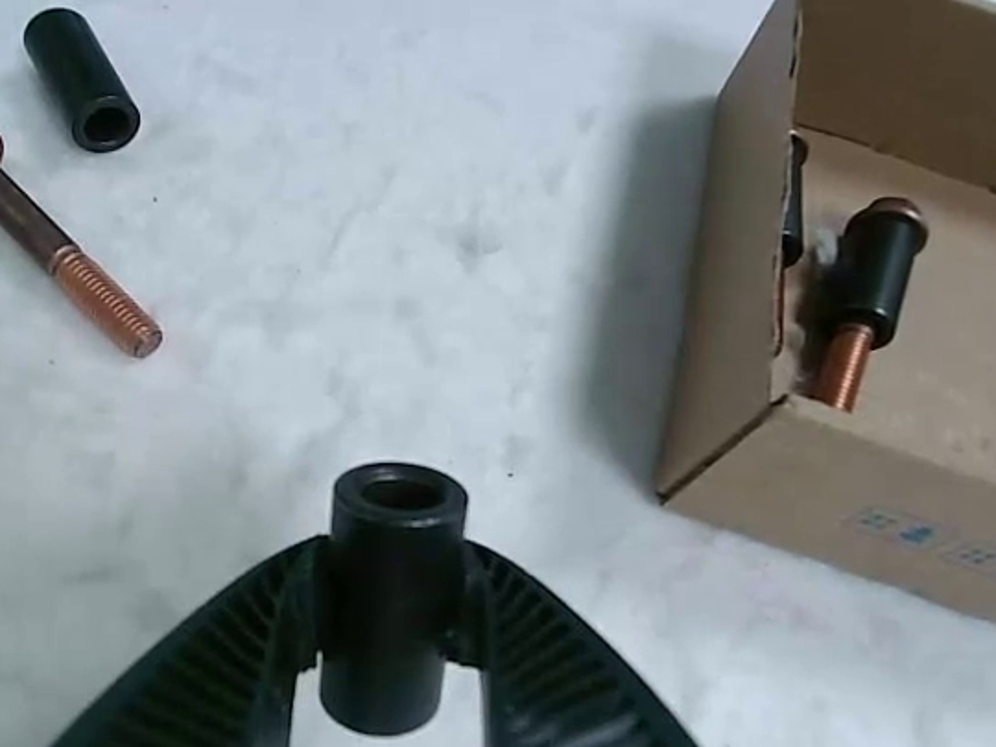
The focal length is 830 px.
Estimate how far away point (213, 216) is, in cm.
21.7
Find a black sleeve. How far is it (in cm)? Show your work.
Position in the image: (397, 637)
Endpoints: (387, 463), (403, 733)
Size in the image = √((403 − 387)² + (733 − 463)²) = 270 px
Actual size ≈ 4.1 cm
Depth = focal length × actual size / size in the image = 830 × 4.1 / 270 = 12.6 cm
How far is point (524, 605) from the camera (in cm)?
11.4
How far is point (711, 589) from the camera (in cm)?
18.6
